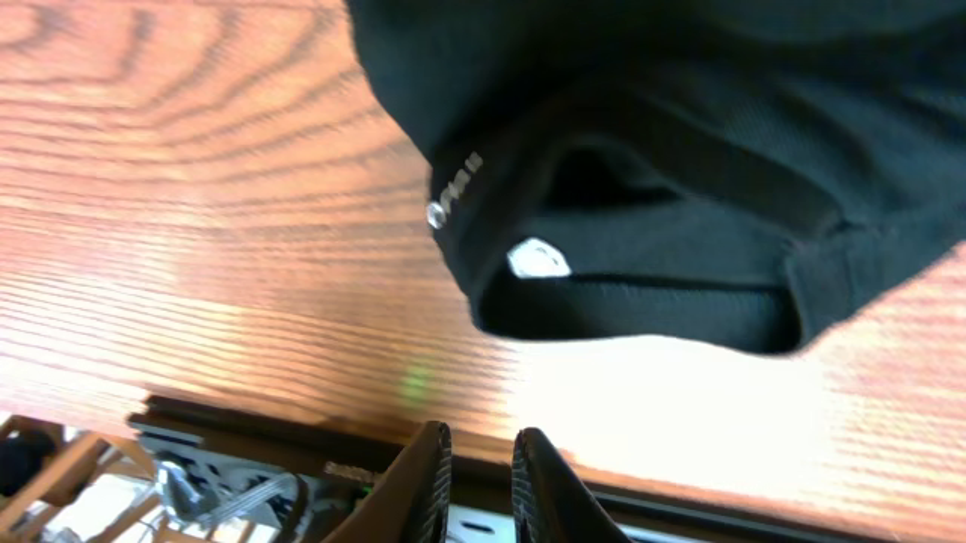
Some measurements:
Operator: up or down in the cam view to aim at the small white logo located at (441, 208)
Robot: Up.
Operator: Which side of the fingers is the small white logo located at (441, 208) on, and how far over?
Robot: 0.4 inches to the left.
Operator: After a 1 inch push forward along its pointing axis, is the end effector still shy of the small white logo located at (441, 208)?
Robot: Yes.
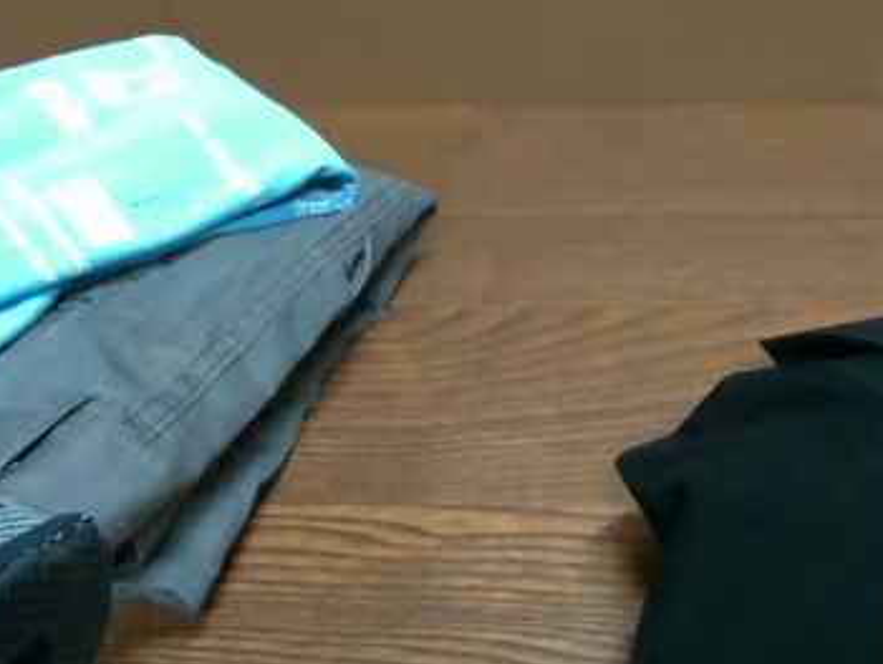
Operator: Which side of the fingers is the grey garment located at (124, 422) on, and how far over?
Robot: 4.4 inches to the left.
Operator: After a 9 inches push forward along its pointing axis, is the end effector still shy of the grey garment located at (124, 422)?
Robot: No.
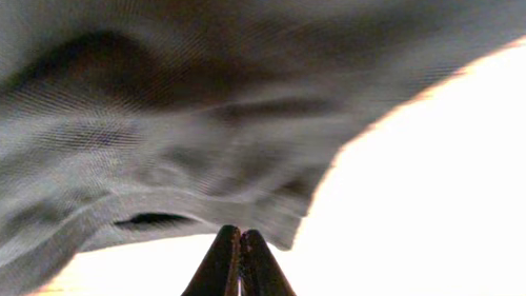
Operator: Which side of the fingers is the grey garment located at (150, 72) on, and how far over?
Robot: 0.9 inches to the left.
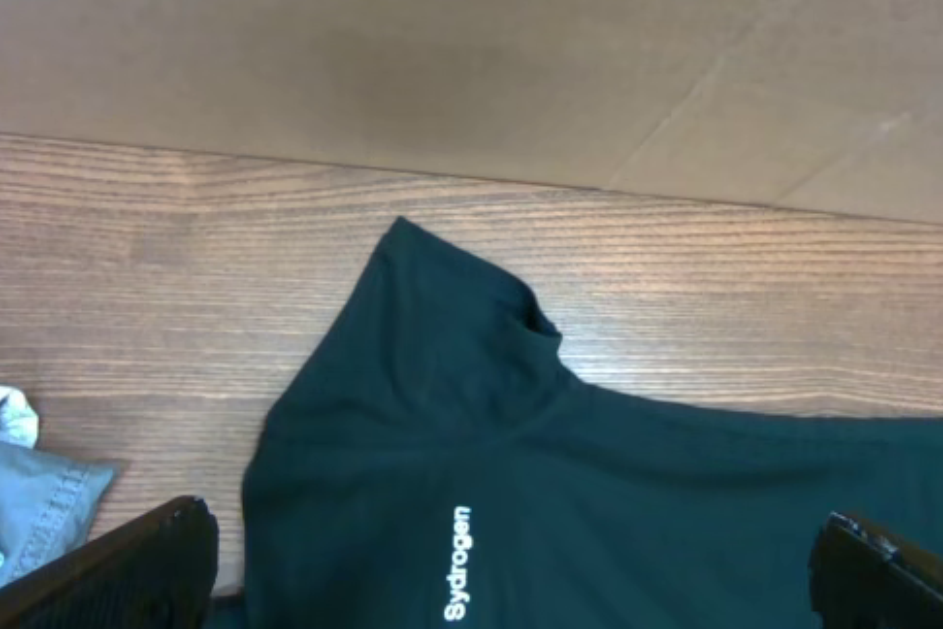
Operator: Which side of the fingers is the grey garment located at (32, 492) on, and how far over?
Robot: 9.4 inches to the left.
